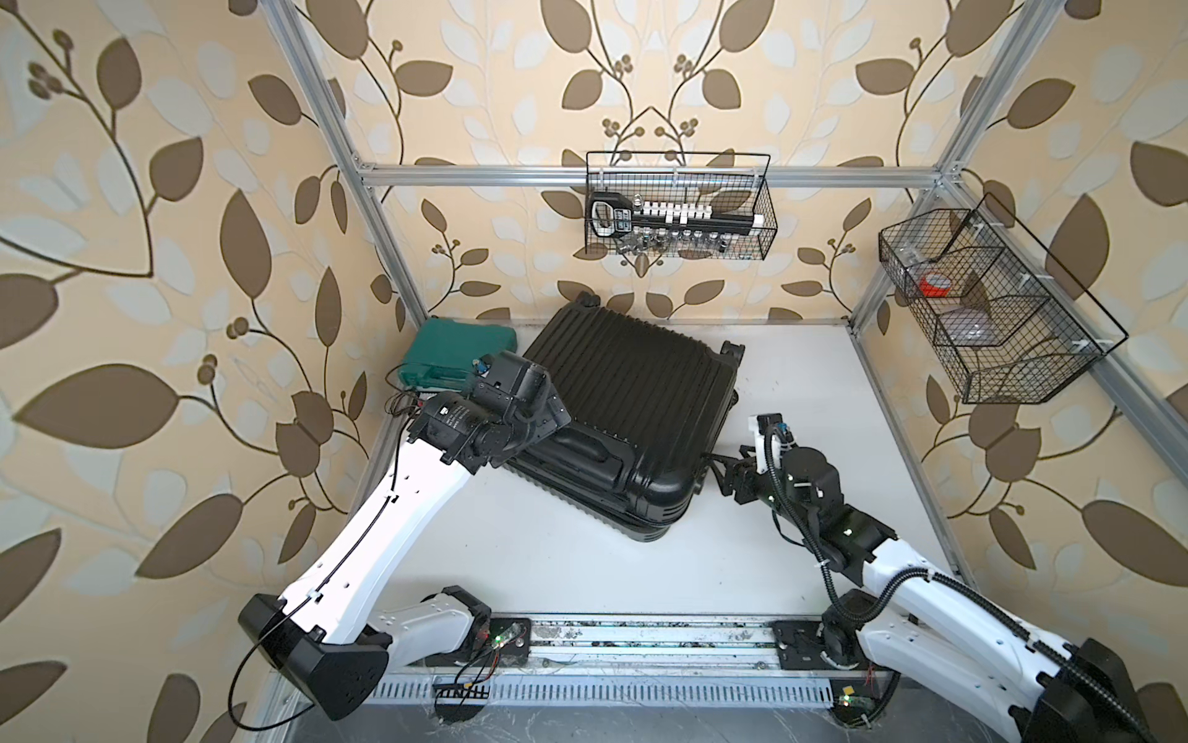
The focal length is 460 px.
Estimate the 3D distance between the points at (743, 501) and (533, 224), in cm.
73.6
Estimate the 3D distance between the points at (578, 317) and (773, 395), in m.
0.504
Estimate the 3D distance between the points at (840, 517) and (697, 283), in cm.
70.7
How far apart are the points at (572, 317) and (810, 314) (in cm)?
69.9
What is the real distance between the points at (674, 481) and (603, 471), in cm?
11.6
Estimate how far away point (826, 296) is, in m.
1.204
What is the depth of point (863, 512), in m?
0.616
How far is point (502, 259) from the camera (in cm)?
111.4
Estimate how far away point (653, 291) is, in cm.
121.6
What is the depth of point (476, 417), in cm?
47.3
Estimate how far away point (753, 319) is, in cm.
128.8
